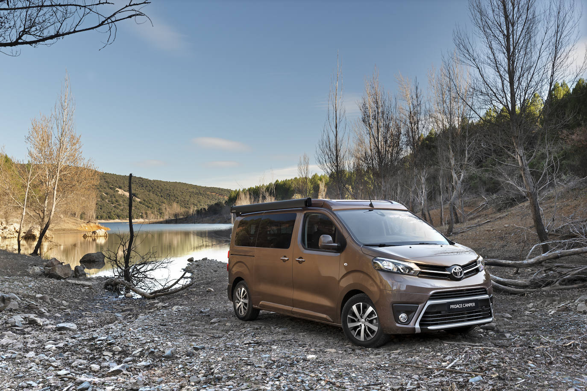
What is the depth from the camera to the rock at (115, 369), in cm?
525.0
